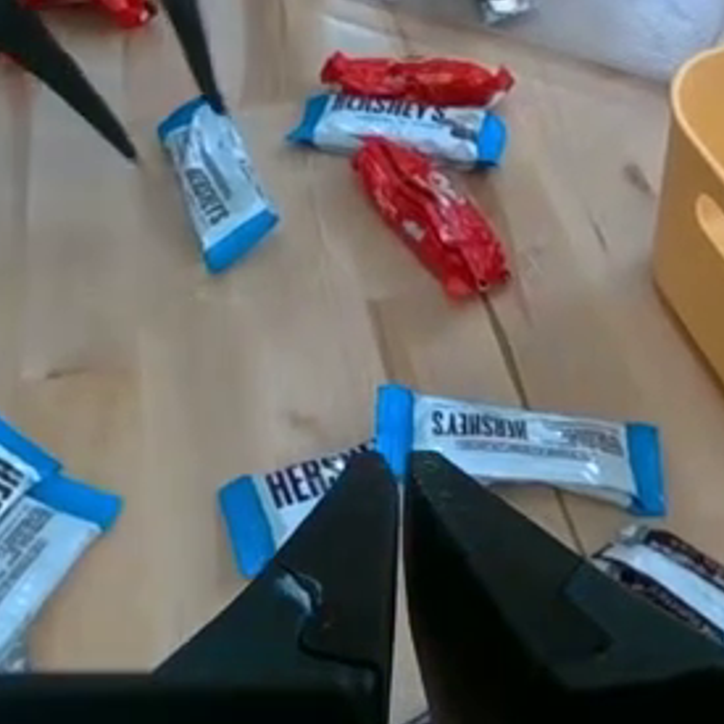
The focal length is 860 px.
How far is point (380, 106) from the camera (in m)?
0.38
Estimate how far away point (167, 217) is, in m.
0.36
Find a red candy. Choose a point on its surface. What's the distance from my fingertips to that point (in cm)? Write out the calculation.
Where the fingertips would meet: at (416, 500), depth ≈ 10.9 cm
Red candy: at (427, 209), depth ≈ 33.8 cm
Forward = object depth - fingertip depth = 33.8 - 10.9 = 22.9 cm
Right of the fingertips ≈ 2.7 cm
Down from the fingertips ≈ -7.5 cm
Straight-line distance = sqrt(forward^2 + right^2 + down^2) = sqrt(22.9^2 + 2.7^2 + (-7.5)^2) = 24.2 cm
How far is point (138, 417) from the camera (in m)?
0.30
